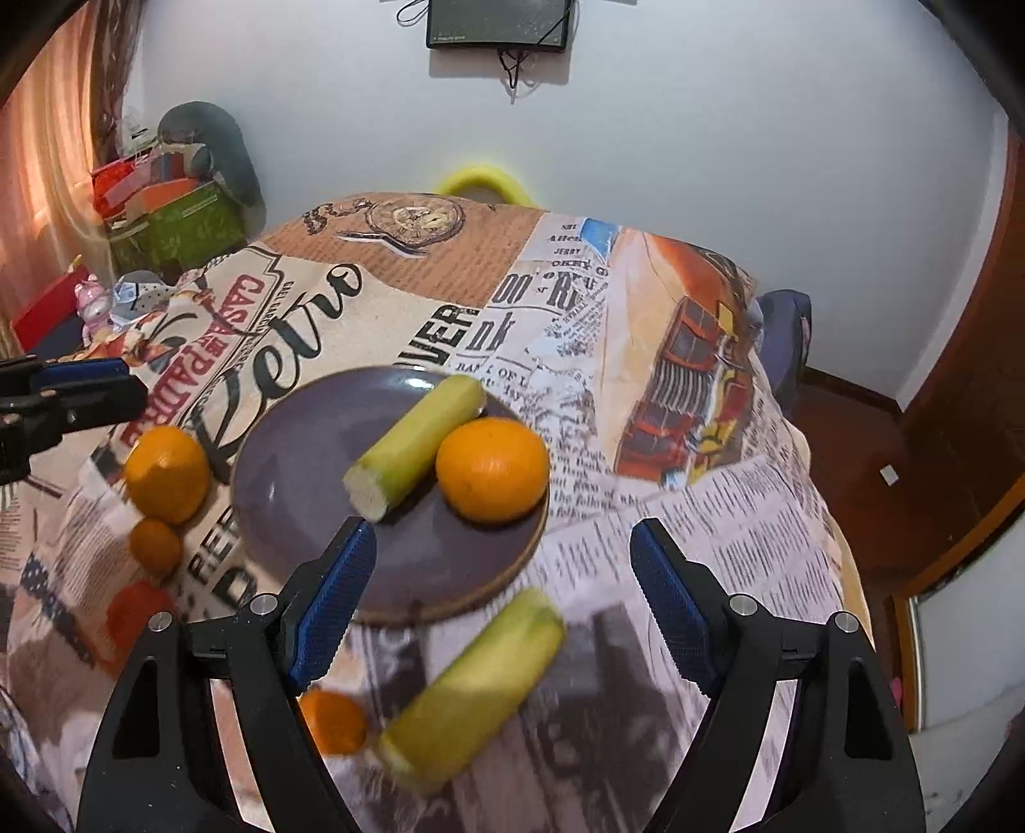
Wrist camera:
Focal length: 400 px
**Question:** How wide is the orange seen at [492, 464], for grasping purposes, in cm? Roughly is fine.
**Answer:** 6

